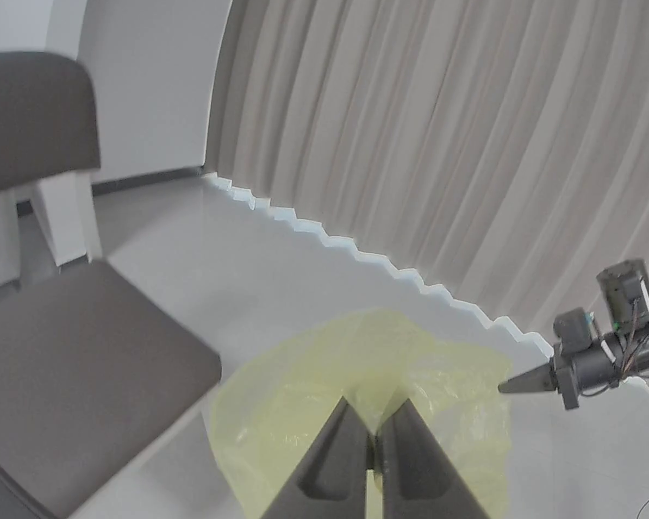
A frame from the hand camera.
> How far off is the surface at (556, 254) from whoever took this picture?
The depth is 103.3 centimetres.
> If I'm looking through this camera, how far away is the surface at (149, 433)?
About 26.5 centimetres.
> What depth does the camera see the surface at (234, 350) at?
Estimated at 90.6 centimetres.
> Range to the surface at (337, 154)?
Roughly 152.1 centimetres from the viewpoint.
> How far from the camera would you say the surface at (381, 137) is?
I'd estimate 136.6 centimetres.
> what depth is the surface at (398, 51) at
Maybe 114.5 centimetres.
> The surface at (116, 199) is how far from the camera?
The camera is 153.5 centimetres from the surface at (116, 199).
